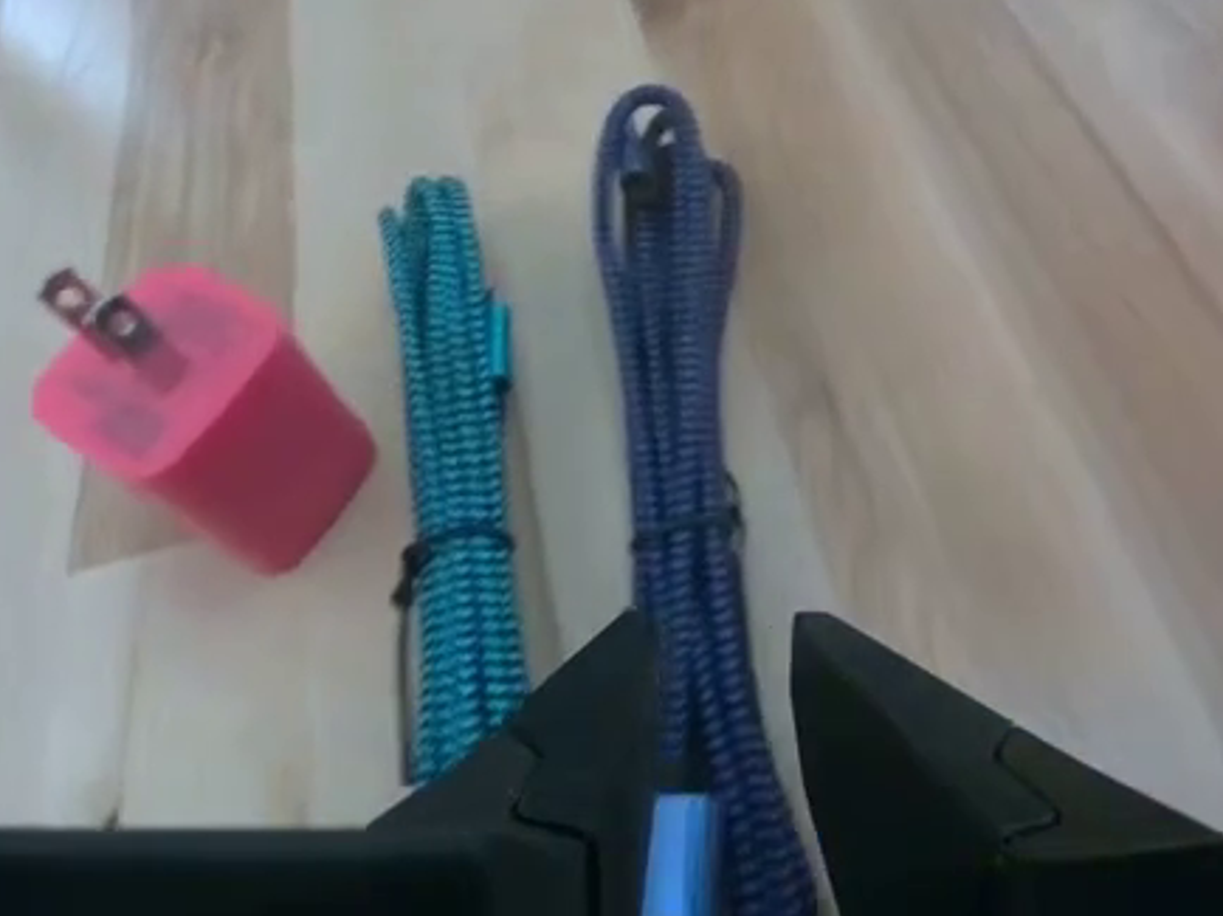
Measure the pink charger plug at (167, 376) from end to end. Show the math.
Physical span ≈ 5.6 cm
Endpoints: (39, 295), (353, 495)
Span in the image = √((353 − 39)² + (495 − 295)²) = 372 px
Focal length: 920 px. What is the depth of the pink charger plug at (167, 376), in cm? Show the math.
Depth = focal length × physical span / span in the image = 920 × 5.6 / 372 = 13.8 cm
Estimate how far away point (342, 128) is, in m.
0.216
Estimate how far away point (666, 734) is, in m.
0.125
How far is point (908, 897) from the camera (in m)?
0.073
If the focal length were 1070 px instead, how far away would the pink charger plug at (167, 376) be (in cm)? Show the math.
Depth = focal length × physical span / span in the image = 1070 × 5.6 / 372 = 16.1 cm
